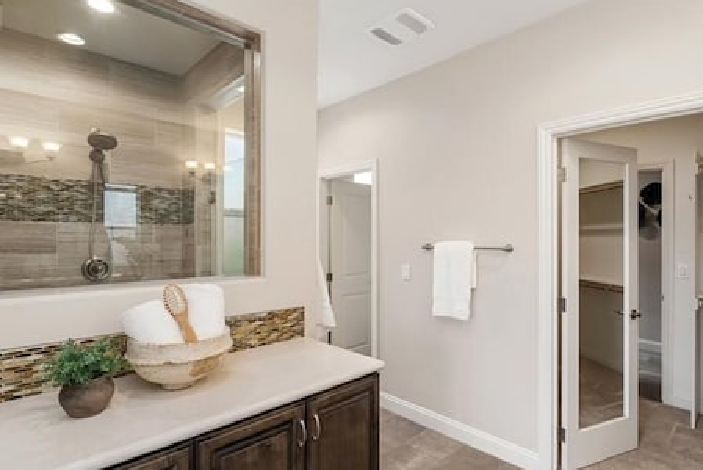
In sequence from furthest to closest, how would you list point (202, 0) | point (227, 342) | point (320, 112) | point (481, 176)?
point (320, 112)
point (481, 176)
point (202, 0)
point (227, 342)

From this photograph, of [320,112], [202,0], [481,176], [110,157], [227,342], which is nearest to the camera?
[227,342]

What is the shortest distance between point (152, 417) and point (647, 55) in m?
2.76

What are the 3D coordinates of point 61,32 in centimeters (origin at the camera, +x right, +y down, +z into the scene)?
(-153, -107, 203)

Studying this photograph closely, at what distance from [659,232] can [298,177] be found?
11.6 feet

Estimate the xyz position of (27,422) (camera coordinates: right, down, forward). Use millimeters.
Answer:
(-969, 561, 1127)

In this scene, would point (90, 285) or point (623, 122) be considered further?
point (623, 122)

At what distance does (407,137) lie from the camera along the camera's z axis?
324 cm

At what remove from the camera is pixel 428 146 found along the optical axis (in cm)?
308

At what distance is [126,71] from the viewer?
2273mm

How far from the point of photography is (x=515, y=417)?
98.1 inches

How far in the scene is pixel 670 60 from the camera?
76.4 inches

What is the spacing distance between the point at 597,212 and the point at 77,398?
3019mm

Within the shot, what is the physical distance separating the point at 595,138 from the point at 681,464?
2.40 metres

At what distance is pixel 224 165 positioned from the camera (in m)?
2.20

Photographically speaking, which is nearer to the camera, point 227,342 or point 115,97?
point 227,342

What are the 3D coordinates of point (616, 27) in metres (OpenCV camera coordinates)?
(1.46, -1.14, 2.13)

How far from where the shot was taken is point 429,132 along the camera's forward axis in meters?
3.07

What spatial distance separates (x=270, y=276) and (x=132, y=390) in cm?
79

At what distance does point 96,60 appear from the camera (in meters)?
2.19

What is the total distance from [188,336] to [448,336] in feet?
6.89

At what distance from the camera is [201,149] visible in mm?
2325

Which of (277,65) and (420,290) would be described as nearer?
(277,65)
